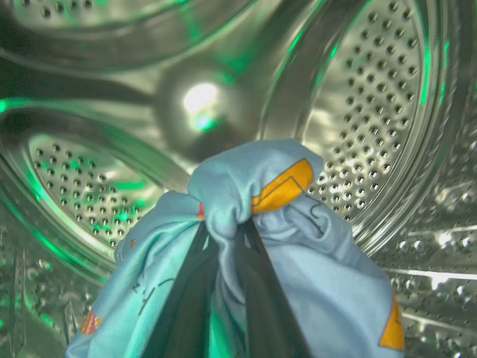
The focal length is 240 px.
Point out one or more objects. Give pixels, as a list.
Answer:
- washing machine [363,99]
- clothes [243,174]

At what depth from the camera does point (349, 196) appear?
1.012 feet

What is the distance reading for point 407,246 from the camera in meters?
0.285

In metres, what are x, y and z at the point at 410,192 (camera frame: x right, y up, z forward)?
(0.201, -0.017, 0.286)

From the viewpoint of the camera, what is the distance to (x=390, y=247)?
303 mm

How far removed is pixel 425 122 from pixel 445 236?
12.2 cm

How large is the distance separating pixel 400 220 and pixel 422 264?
5.4 centimetres

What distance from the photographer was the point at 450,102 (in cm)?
24.0

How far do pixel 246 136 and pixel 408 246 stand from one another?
227 mm

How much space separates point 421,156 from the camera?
0.272 meters

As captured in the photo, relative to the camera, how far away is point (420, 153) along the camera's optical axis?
27.2 cm

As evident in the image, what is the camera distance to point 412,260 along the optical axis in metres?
0.274

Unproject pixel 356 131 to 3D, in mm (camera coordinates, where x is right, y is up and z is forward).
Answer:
(137, 56, 284)

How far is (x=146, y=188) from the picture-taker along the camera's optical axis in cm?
29.0
